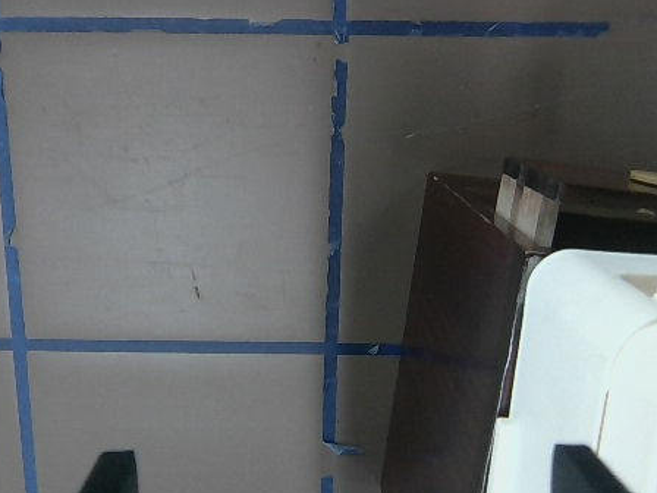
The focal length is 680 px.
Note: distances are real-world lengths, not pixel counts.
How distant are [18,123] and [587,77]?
398 millimetres

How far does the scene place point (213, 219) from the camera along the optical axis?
492 millimetres

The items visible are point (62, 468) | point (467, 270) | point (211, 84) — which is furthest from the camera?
point (62, 468)

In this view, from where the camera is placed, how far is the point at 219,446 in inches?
21.36

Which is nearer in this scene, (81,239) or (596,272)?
(596,272)

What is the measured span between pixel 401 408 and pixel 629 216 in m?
0.248

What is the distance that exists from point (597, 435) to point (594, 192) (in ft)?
0.433

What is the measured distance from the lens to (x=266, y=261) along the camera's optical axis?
502 mm

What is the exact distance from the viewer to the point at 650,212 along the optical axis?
12.45 inches

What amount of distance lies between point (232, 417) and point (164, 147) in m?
0.217

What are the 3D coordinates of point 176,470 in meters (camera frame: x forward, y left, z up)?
(0.547, 0.122, -0.180)

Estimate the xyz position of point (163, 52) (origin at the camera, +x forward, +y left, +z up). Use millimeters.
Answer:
(457, 113, 134)

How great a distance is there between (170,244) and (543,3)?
30.9 cm

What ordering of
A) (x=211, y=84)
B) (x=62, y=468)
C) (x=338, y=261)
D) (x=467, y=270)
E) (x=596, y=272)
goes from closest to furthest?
(x=596, y=272), (x=467, y=270), (x=211, y=84), (x=338, y=261), (x=62, y=468)

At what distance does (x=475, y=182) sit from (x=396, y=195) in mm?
58

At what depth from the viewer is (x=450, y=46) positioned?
467mm

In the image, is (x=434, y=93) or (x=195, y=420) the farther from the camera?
(x=195, y=420)

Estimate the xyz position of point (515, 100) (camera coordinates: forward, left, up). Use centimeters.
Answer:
(48.0, -13.0, 10.2)

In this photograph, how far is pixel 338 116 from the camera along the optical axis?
476mm

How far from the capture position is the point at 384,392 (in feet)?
1.760

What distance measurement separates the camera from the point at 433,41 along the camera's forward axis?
466mm

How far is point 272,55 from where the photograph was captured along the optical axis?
46.2 cm

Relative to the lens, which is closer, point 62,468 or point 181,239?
point 181,239
